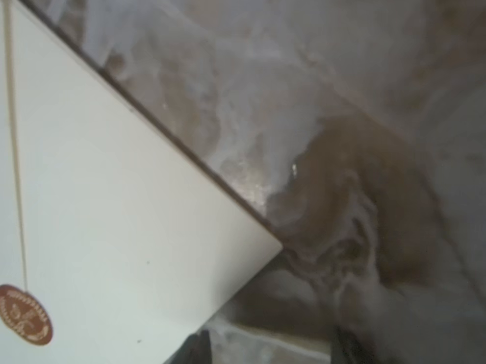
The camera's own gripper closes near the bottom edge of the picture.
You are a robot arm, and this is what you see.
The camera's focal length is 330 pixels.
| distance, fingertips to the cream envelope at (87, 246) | 69 millimetres |
